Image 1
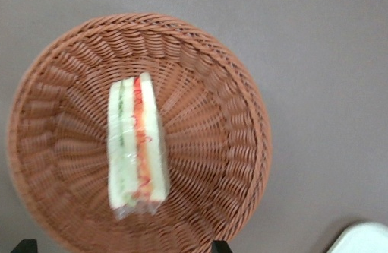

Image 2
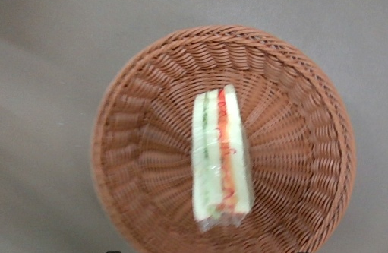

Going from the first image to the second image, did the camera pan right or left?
Left
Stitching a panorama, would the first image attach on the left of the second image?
No
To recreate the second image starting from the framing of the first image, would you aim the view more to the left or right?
Left
